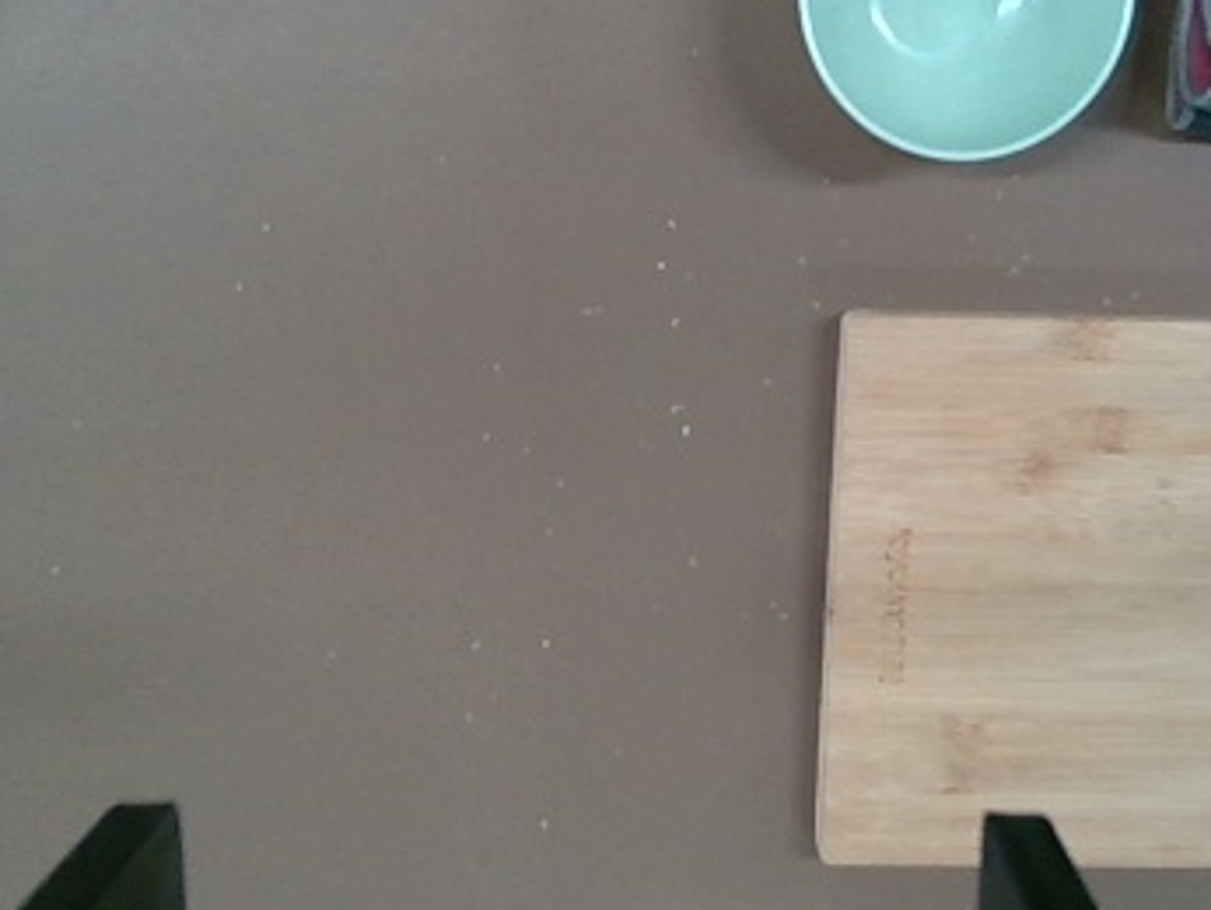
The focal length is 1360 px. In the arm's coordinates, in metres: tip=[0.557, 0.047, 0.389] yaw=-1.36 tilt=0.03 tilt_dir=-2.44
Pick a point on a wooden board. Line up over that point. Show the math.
Wooden board: at (1114, 537)
Going straight down, the gripper lands at: (633, 360)
Error right in the picture ≈ 0.198 m
Error up in the picture ≈ -0.074 m
Picture right, in the arm's axes = (cos(yaw), sin(yaw)) = (cos(-1.36), sin(-1.36)) = (0.209, -0.978)
Picture up, in the arm's axes = (-sin(yaw), cos(yaw)) = (0.978, 0.209)
Move = error right × picture right + error up × picture up = 0.198 × (0.209, -0.978) + (-0.074) × (0.978, 0.209) = (-0.031, -0.209) m
New position = tip + move = (0.557, 0.047) + (-0.031, -0.209) = (0.526, -0.162) m
Length of the move = √((-0.031)² + (-0.209)²) = 0.211 m
Lined up before the move (within 0.02 m)? 0.211 ≥ 0.02, so no
